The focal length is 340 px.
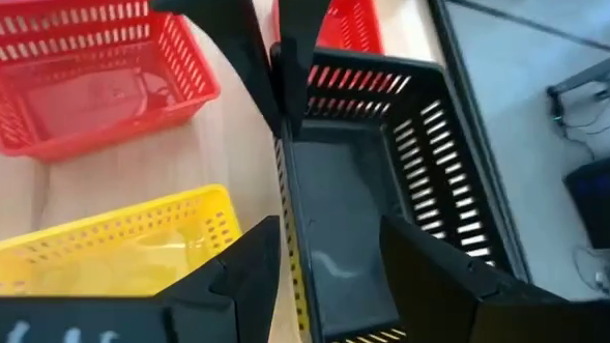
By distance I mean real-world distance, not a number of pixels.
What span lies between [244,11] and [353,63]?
0.311 ft

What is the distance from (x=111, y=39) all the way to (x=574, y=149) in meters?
2.702

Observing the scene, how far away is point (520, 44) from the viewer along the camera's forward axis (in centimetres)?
233.4

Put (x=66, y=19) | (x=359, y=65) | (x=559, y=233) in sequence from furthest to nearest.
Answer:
(x=559, y=233) → (x=66, y=19) → (x=359, y=65)

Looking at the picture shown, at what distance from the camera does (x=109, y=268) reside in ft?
0.806

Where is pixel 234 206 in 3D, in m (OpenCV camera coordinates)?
(-0.064, 0.032, 0.302)

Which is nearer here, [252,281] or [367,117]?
[252,281]

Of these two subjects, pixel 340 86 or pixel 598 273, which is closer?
pixel 340 86

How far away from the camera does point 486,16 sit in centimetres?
226.2

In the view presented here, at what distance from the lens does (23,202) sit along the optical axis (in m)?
0.236

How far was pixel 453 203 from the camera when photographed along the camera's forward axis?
0.700 feet

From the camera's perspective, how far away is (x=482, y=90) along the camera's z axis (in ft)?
6.475

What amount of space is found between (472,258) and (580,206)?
98.65 inches

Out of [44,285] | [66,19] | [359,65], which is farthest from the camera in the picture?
[66,19]

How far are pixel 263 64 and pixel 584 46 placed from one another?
11.791ft

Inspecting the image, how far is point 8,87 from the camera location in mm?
250

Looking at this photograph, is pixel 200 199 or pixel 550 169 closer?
pixel 200 199

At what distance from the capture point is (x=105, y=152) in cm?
27.0

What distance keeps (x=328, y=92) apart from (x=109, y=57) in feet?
0.698

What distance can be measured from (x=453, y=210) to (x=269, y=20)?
298 millimetres

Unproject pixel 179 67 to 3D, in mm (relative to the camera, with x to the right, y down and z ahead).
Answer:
(-113, -94, 299)

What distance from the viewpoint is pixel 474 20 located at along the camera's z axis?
218.0 centimetres

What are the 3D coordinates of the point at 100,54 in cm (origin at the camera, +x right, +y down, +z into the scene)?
(-18.1, -10.4, 29.1)
